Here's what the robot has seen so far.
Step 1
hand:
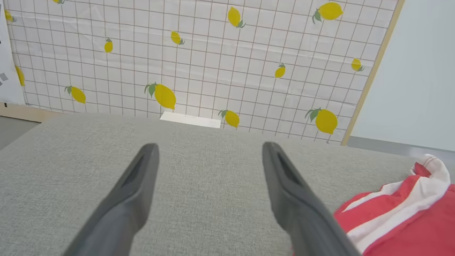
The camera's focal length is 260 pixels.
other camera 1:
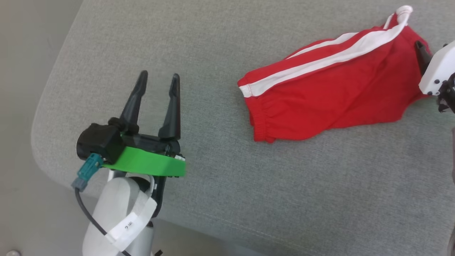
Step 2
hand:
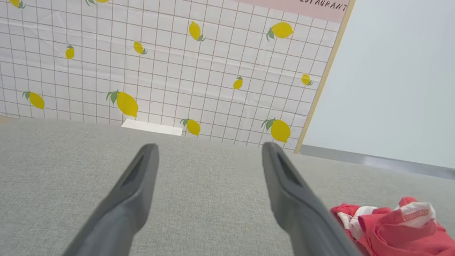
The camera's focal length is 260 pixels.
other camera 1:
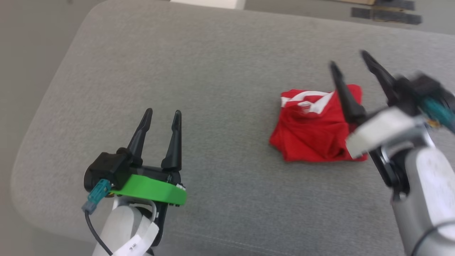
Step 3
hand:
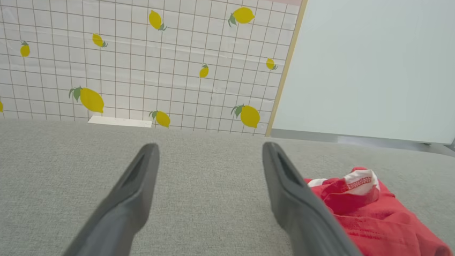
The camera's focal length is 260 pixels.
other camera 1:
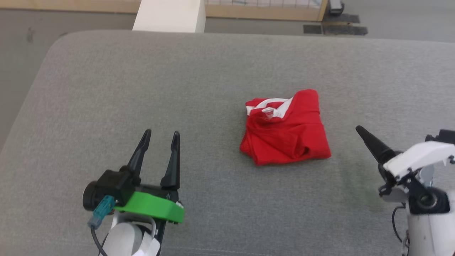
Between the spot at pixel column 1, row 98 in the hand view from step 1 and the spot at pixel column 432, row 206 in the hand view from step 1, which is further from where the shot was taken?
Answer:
the spot at pixel column 1, row 98 in the hand view from step 1
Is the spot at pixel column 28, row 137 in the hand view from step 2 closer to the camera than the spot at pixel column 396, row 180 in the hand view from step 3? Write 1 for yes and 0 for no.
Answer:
1
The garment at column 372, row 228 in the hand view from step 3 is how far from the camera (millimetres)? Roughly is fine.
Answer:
around 252 millimeters
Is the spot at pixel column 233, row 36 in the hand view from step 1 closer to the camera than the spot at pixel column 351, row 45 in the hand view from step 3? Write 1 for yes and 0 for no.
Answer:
1
